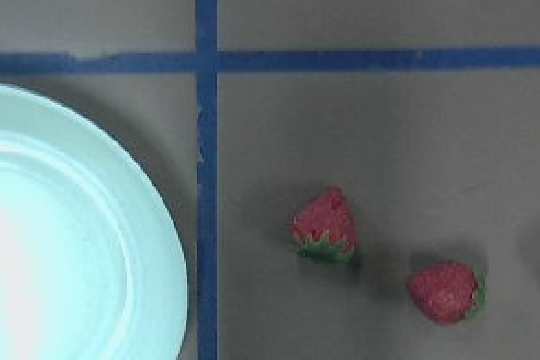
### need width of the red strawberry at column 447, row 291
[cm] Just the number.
3.1

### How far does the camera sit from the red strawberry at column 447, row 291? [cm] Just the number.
40.4

